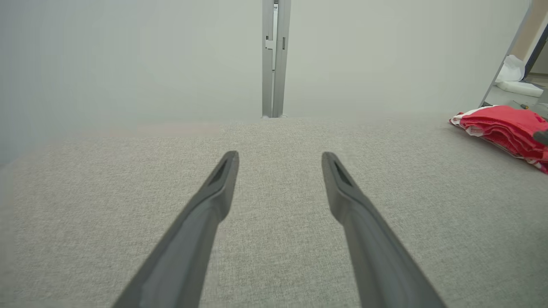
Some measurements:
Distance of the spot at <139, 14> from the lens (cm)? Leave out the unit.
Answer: 54.8
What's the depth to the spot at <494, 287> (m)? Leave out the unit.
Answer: 0.175
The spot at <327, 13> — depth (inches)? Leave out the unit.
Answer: 24.9
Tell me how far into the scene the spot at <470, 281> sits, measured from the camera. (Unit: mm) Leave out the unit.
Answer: 179
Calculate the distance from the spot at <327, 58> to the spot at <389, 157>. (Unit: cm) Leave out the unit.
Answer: 49.6
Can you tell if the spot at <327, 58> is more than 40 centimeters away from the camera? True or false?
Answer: True
